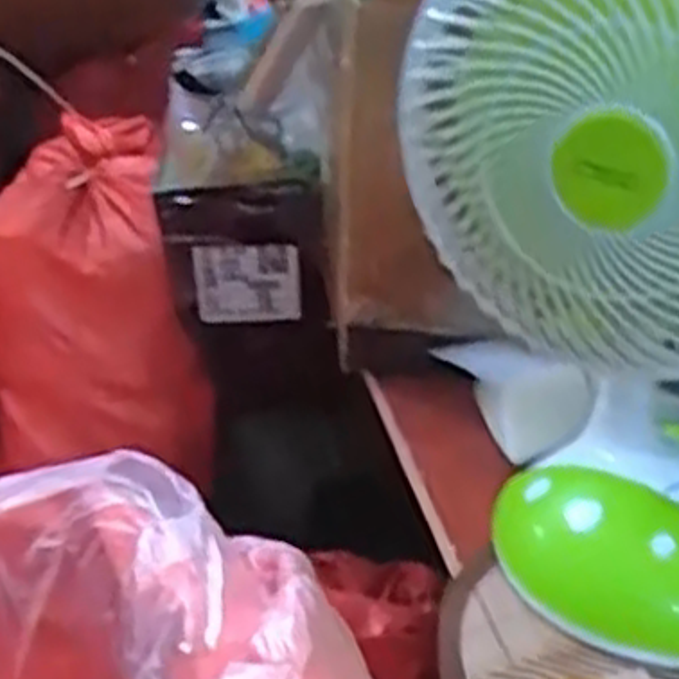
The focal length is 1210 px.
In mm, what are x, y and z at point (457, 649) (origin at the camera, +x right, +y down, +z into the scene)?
(59, 155, 599)

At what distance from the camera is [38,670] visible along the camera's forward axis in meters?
0.569

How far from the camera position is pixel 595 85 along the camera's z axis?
18.60 inches

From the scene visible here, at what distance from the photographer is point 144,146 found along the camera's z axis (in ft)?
3.459

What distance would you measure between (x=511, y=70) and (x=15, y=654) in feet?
1.122

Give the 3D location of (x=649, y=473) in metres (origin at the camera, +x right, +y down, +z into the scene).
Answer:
(0.156, 0.068, 0.608)

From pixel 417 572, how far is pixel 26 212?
425mm

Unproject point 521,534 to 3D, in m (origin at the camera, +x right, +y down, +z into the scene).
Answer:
(0.096, 0.103, 0.635)

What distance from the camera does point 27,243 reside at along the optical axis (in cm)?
95.2

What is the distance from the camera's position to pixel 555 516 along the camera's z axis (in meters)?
0.628

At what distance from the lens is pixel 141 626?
51.0 cm

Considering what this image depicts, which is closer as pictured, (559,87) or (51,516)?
(559,87)

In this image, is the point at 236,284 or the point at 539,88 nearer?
the point at 539,88

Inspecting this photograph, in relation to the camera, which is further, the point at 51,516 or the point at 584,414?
the point at 584,414

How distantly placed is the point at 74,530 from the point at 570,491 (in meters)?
0.252

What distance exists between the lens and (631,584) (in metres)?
0.610

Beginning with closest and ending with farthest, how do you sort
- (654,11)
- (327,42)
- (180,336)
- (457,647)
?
(654,11) → (457,647) → (327,42) → (180,336)

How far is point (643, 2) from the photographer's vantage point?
460mm

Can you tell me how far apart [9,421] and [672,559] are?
609 millimetres

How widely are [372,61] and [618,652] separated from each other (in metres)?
0.353

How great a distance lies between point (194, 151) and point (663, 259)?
0.422m

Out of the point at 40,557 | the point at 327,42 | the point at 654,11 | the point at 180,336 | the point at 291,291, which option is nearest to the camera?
the point at 654,11

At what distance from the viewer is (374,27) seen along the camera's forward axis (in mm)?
689
